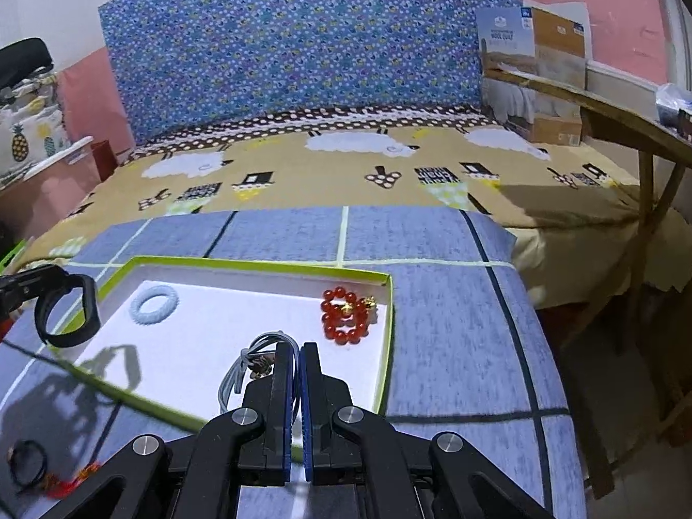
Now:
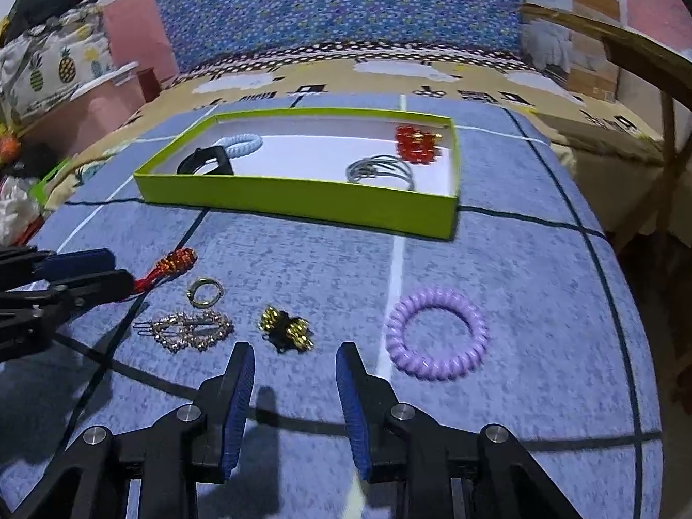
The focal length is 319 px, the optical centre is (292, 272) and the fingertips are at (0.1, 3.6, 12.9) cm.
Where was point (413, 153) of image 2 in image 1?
[341, 332]
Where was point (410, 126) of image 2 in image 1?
[342, 288]
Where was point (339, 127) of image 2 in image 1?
[263, 283]
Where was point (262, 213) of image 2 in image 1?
[170, 421]
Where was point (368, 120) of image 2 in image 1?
[296, 277]
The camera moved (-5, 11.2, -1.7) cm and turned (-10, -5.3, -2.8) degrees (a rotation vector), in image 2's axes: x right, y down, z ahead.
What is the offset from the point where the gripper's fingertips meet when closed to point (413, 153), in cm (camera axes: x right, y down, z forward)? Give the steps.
Same point in image 1: (341, 332)
Lens distortion: too large to triangulate
Estimated depth ≈ 25.4 cm
Right of the camera ≈ 10.7 cm
Down from the camera ≈ -10.6 cm
From the fingertips = (right, down, depth) − fingertips = (10.7, -10.6, 25.4) − (0.1, 3.6, 12.9) = (10.6, -14.2, 12.5) cm
If I closed now, would that point be between the fingertips? no
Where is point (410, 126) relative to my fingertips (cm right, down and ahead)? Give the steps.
Same point in image 1: (342, 288)
Lens distortion: too large to triangulate
Estimated depth ≈ 26.8 cm
Right of the camera ≈ 11.3 cm
Down from the camera ≈ -14.0 cm
From the fingertips = (right, down, depth) − fingertips = (11.3, -14.0, 26.8) − (0.1, 3.6, 12.9) = (11.2, -17.6, 13.9) cm
If I closed now, would that point be between the fingertips? no
